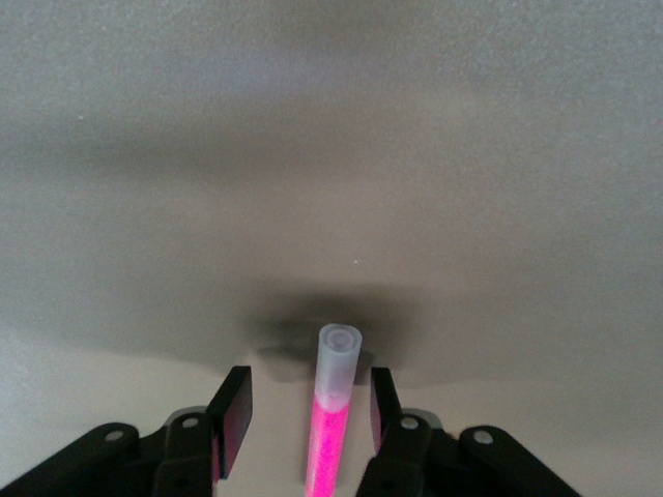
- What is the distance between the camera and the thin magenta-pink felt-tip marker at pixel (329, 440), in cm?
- 16.7 cm
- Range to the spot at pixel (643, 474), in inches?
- 7.4 in
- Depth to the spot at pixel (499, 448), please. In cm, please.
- 10.2 cm
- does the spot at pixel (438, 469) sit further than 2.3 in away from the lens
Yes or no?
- yes
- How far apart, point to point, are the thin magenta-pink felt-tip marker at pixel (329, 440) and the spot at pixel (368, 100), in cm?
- 13.5 cm
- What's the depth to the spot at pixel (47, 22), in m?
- 0.095 m
